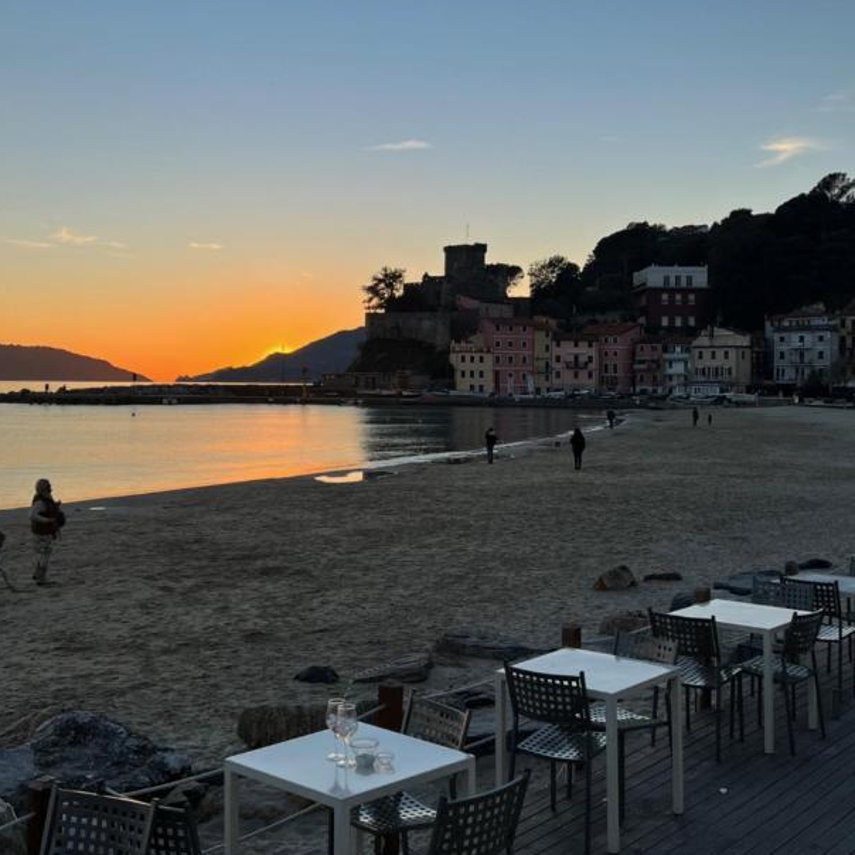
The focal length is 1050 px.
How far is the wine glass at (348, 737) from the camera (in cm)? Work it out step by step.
Opposite edges: (347, 700), (347, 765)
True size ≈ 26.9 cm
Size in pixels = 765 − 700 = 65 px
Distance from the camera = focal length × true size / size in pixels = 1050 × 26.9 / 65 = 434.5 cm
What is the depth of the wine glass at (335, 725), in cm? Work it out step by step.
Opposite edges: (335, 698), (336, 759)
True size ≈ 25.5 cm
Size in pixels = √((336 − 335)² + (759 − 698)²) = 61 px
Distance from the camera = focal length × true size / size in pixels = 1050 × 25.5 / 61 = 438.9 cm
